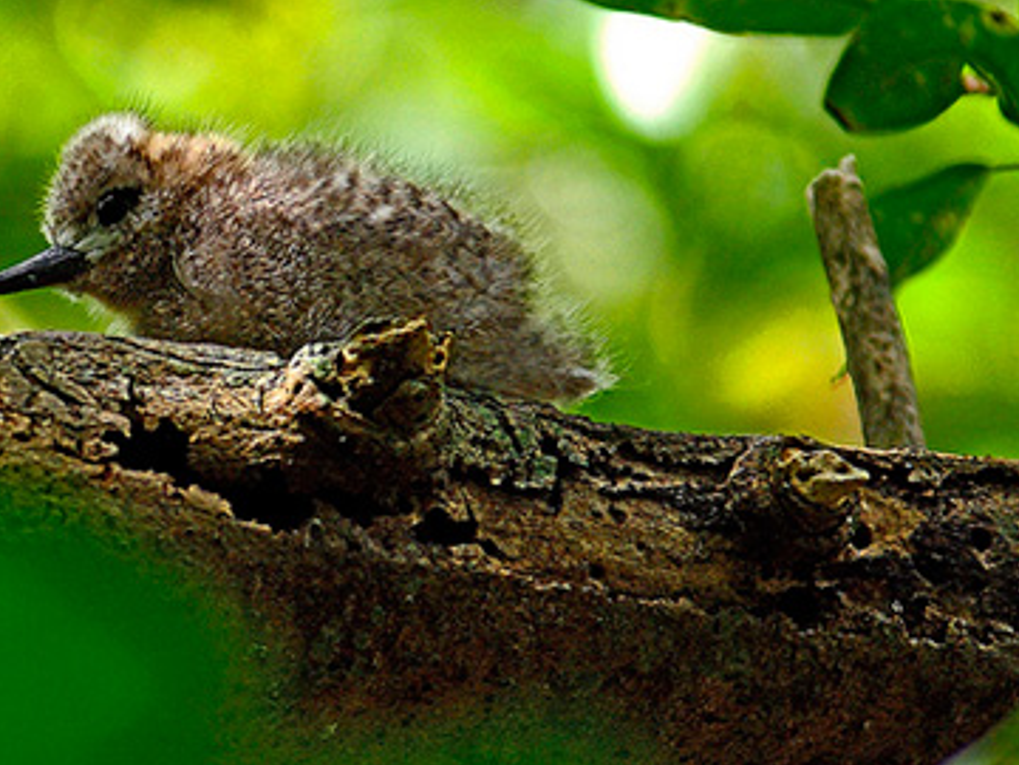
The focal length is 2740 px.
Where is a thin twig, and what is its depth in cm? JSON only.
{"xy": [864, 310], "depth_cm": 50.4}
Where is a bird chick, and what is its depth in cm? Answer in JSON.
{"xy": [287, 256], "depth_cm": 49.0}
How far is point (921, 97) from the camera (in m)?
0.466
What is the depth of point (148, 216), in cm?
53.9
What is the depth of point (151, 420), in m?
0.392
